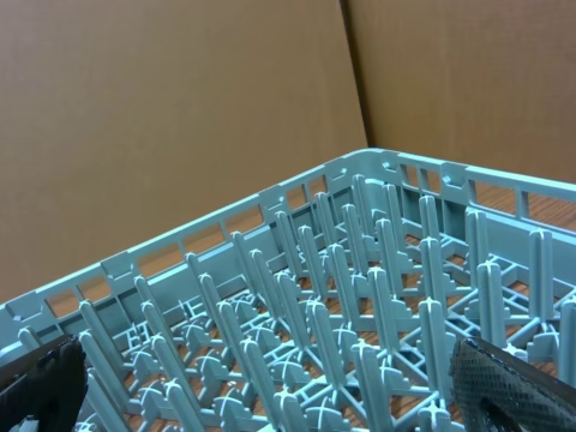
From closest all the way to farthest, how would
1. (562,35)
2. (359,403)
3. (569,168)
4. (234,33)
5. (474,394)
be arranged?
(474,394) < (359,403) < (562,35) < (569,168) < (234,33)

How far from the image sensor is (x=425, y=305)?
24.0cm

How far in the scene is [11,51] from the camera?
46.6 centimetres

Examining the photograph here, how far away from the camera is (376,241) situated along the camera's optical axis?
47.3 centimetres

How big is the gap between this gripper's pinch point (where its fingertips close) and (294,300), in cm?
24.5

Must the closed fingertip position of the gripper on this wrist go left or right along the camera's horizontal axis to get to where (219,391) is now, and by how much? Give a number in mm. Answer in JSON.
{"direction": "left", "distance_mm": 53}

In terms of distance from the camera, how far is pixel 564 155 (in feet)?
1.56

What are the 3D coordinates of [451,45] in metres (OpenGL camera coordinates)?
(0.224, 0.235, -0.540)

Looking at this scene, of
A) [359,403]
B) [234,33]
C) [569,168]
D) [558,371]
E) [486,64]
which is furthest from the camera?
[234,33]

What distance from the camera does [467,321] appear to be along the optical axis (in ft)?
1.05

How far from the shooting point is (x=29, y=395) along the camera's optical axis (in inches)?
2.81

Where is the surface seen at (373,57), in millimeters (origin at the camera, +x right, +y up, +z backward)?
(146, 272, -671)

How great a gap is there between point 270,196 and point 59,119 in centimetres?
30.9

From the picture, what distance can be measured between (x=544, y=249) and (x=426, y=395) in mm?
139

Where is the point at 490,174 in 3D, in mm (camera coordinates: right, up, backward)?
(182, 37, -359)

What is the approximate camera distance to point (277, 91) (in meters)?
0.64

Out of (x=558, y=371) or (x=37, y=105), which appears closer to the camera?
(x=558, y=371)

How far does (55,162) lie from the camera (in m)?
0.52

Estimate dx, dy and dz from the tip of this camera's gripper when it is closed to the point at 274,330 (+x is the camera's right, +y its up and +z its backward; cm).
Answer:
(-0.9, -7.5, -27.7)

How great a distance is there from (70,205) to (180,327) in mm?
276

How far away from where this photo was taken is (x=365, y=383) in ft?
0.75

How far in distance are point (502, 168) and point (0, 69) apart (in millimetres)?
676

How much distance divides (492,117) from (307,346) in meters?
0.41

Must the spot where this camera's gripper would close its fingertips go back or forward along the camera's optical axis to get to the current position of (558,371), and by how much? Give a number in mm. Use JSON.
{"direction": "forward", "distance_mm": 146}

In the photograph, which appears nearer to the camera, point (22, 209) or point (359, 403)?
point (359, 403)

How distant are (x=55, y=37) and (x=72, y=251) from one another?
0.29m

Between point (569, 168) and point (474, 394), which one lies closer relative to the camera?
point (474, 394)
